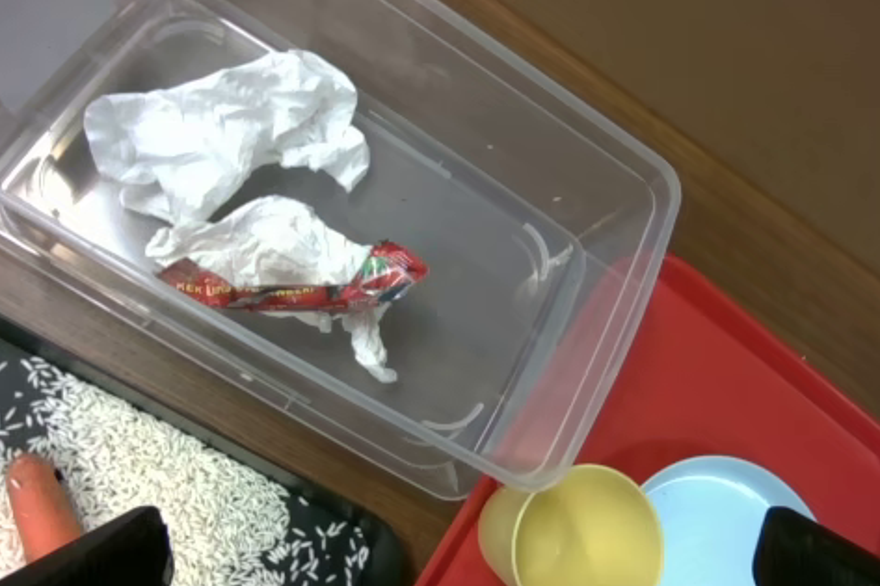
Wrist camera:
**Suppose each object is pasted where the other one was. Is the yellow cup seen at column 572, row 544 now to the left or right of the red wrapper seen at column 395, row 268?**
left

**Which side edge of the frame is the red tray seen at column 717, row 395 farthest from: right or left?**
left

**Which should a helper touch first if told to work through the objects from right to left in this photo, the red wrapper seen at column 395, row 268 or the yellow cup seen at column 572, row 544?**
the yellow cup

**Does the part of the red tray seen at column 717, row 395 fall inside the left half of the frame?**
no

